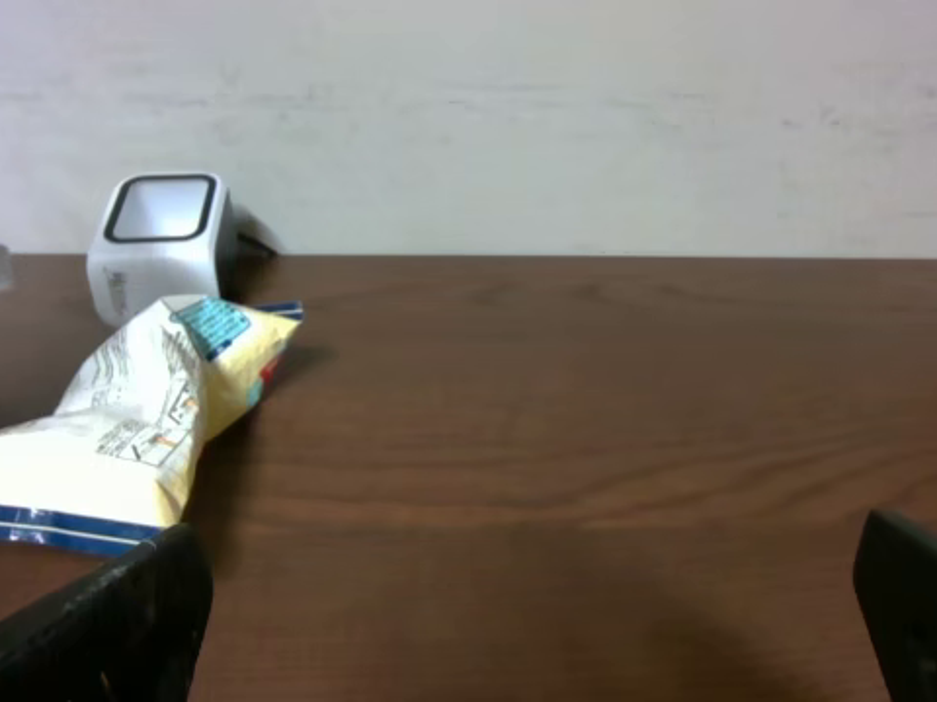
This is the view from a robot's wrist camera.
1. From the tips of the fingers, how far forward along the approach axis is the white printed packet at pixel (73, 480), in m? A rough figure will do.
0.15 metres
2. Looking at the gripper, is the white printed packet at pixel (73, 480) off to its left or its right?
Left
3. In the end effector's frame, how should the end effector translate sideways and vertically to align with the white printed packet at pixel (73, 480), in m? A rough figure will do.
0.19 metres left, then 0.09 metres down
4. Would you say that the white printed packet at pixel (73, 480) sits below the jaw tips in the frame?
No
